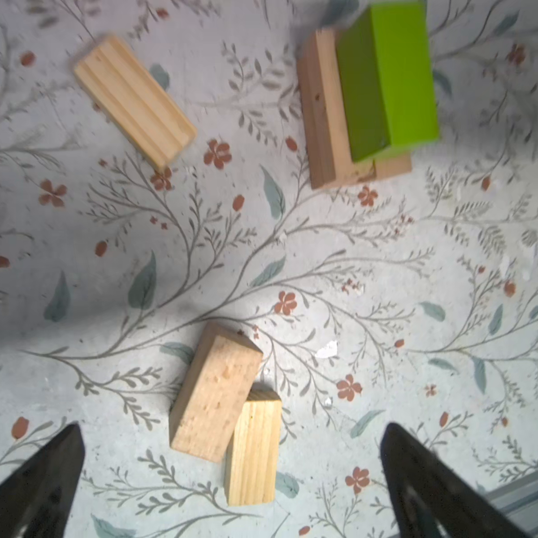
Q: Pulling the lime green block at (382,49) to centre it in the picture: is the leading edge its right or left side?
Options: left | right
A: left
Q: Someone faces the lens and wants the grooved pale block at (253,449). Starting from the lime green block at (382,49), which way should they reach, their left or right?
Options: left | right
A: right
Q: Reading the picture as a north-up map, is the grooved pale block at (253,449) further south than the lime green block at (382,49)?
Options: no | yes
A: yes
